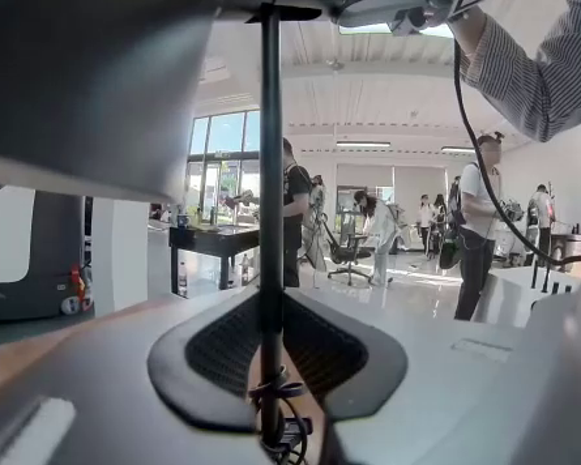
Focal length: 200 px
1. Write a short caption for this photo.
People working in a bright, open room
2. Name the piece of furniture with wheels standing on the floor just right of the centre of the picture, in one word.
Chair
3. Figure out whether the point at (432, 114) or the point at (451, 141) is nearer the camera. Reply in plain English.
Comparing how far the point at (451, 141) and the point at (432, 114) are from the camera, the nearer is the point at (432, 114).
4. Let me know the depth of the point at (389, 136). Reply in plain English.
The camera sees the point at (389, 136) at a depth of 3.48 meters.
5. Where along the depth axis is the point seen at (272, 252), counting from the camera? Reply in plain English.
The point seen at (272, 252) is at a depth of 0.10 meters.
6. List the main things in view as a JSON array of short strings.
["people", "office chair", "black table", "windows", "ceiling lights", "black vertical pole", "black cable", "striped sleeve"]
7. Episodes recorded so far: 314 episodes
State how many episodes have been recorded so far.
314 episodes
